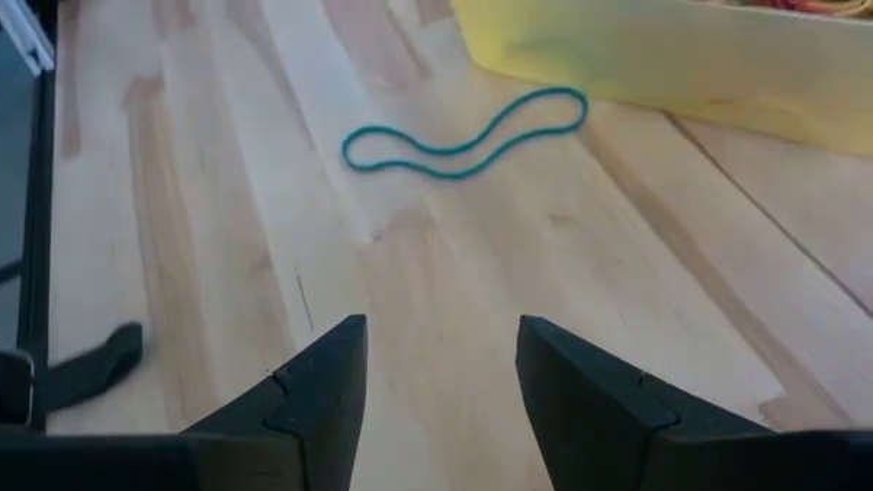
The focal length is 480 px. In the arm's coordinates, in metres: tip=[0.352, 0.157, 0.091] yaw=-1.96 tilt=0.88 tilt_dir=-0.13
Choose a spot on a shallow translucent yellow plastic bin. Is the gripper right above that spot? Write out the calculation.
Shallow translucent yellow plastic bin: at (761, 70)
Spot straight below the gripper: (504, 414)
Offset right in the picture ≈ 0.125 m
Offset up in the picture ≈ 0.131 m
Picture right, in the arm's axes = (cos(yaw), sin(yaw)) = (cos(-1.96), sin(-1.96)) = (-0.379, -0.925)
Picture up, in the arm's axes = (-sin(yaw), cos(yaw)) = (0.925, -0.379)
Move = offset right · picture right + offset up · picture up = 0.125 · (-0.379, -0.925) + 0.131 · (0.925, -0.379) = (0.074, -0.165) m
Target = tip + move = (0.352, 0.157) + (0.074, -0.165) = (0.426, -0.008) m
Length of the move = √(0.074² + (-0.165)²) = 0.181 m
Lined up (within 0.02 m)? 0.181 ≥ 0.02, so no
